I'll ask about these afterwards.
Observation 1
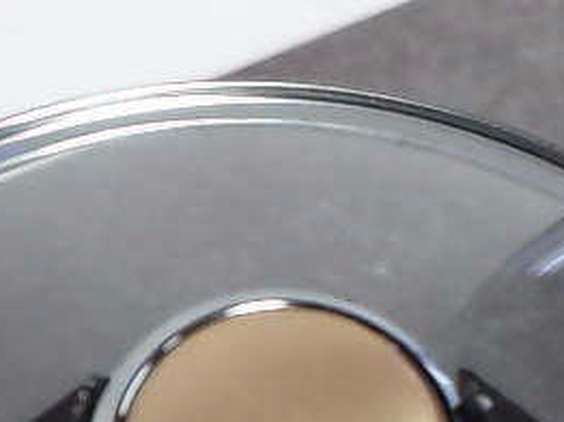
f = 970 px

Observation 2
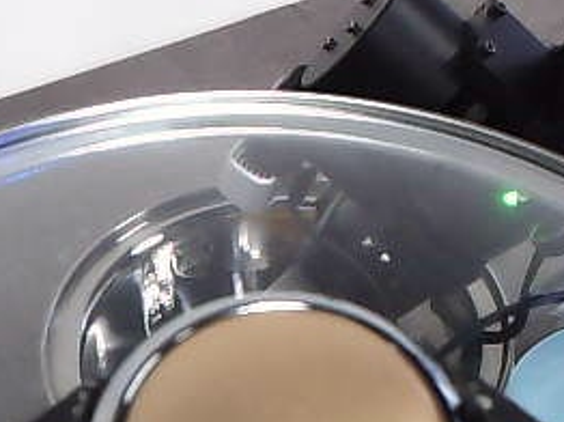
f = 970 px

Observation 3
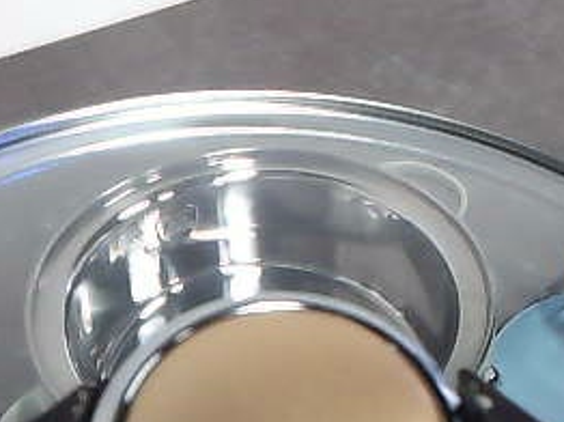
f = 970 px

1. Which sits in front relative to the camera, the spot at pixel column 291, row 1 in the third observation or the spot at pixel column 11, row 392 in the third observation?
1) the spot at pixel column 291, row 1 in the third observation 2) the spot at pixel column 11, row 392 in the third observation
2) the spot at pixel column 11, row 392 in the third observation
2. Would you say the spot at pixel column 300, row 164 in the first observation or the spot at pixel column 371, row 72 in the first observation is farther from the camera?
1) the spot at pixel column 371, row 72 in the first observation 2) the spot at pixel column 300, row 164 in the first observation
1) the spot at pixel column 371, row 72 in the first observation
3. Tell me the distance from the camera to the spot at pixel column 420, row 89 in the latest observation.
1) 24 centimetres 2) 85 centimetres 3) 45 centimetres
2) 85 centimetres
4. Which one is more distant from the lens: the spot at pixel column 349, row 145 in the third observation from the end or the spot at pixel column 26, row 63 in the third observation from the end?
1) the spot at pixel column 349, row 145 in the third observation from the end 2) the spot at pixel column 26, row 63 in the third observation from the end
2) the spot at pixel column 26, row 63 in the third observation from the end
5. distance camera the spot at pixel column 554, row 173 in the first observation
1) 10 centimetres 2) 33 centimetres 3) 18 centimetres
3) 18 centimetres
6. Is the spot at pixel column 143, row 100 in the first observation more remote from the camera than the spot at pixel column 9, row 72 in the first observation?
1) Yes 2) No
2) No
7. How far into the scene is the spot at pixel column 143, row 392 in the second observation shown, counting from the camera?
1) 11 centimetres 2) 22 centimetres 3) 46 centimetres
1) 11 centimetres
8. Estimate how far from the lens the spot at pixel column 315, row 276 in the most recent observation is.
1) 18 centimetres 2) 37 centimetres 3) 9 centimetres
1) 18 centimetres
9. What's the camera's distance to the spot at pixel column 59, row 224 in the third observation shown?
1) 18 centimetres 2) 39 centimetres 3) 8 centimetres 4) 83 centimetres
1) 18 centimetres
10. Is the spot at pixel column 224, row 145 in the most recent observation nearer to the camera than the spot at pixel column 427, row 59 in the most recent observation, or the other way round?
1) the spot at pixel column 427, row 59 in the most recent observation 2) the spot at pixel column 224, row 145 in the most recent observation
2) the spot at pixel column 224, row 145 in the most recent observation
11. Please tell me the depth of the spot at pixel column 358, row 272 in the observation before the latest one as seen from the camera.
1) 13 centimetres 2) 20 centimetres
2) 20 centimetres
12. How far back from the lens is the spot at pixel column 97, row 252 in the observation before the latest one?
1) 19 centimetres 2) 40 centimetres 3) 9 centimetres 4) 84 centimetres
1) 19 centimetres
